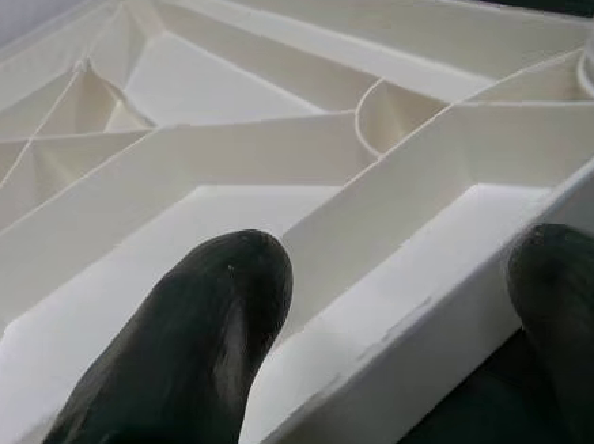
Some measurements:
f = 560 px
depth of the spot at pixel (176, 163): 230 millimetres
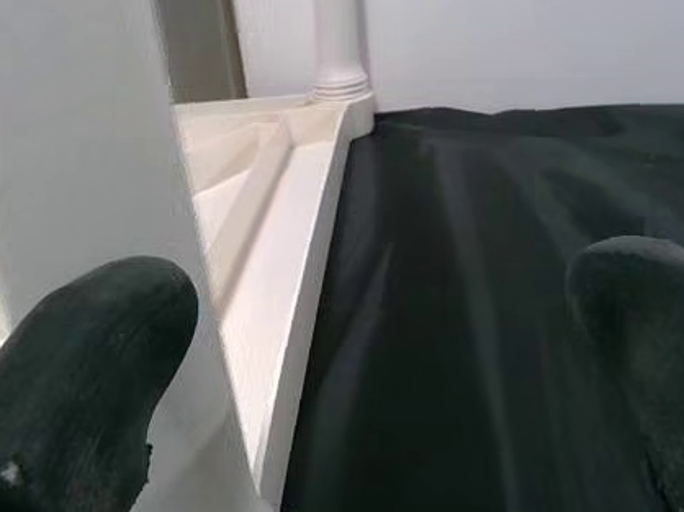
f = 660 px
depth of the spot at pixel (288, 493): 232 millimetres
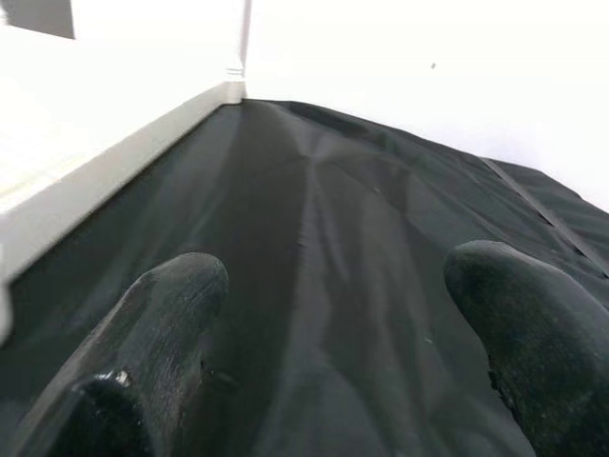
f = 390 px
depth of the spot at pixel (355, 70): 538 millimetres
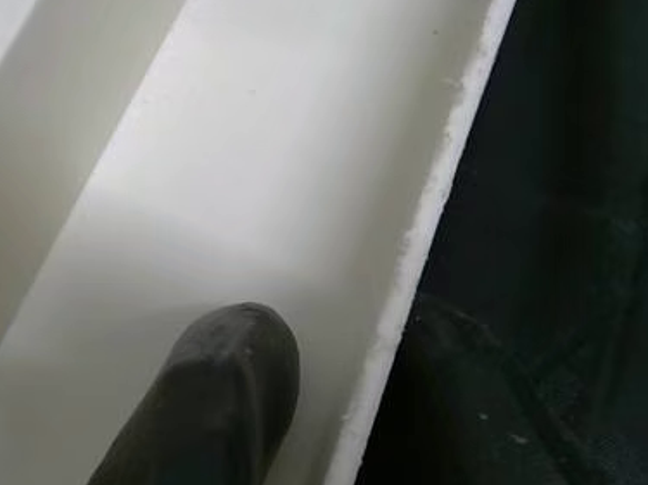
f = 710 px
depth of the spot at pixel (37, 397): 115 millimetres
